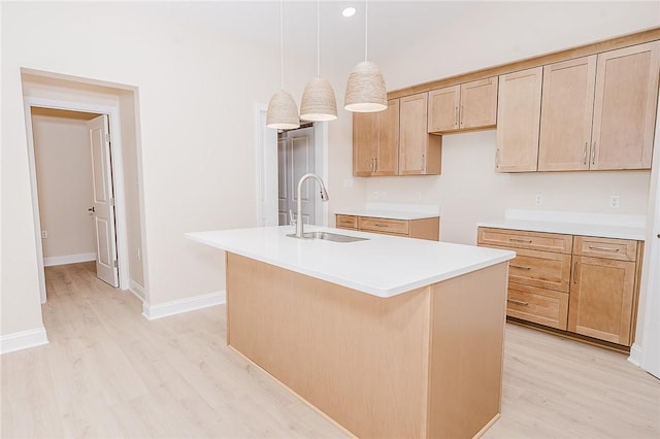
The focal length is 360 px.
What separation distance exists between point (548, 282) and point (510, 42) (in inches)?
91.1

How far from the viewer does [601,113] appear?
2818 mm

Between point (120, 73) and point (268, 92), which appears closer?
point (120, 73)

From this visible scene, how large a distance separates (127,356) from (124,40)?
8.42 feet

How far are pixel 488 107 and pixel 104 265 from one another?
189 inches

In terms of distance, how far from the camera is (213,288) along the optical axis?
151 inches

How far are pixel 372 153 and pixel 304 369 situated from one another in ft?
10.4

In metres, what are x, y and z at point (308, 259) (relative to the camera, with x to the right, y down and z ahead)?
(-0.10, 0.19, 1.73)

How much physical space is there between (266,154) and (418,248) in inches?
100

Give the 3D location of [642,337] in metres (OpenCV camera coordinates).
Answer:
(2.13, 0.81, 2.49)

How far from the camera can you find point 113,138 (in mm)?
4102

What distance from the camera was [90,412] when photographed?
2014 millimetres

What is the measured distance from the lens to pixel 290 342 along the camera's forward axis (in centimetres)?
217

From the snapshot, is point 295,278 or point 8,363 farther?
point 8,363

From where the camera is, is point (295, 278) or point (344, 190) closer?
point (295, 278)

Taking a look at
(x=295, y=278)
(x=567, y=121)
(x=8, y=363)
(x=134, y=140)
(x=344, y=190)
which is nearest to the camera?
(x=295, y=278)

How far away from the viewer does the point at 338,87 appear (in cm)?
475

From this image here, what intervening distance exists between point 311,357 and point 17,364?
2.14 meters

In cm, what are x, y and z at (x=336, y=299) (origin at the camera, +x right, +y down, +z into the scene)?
(3, 40, 185)

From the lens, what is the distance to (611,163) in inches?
110

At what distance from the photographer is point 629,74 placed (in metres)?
2.70

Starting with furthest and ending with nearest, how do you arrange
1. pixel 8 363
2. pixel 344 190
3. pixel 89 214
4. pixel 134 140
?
pixel 89 214 > pixel 344 190 > pixel 134 140 > pixel 8 363

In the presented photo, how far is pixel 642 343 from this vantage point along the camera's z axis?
2479mm
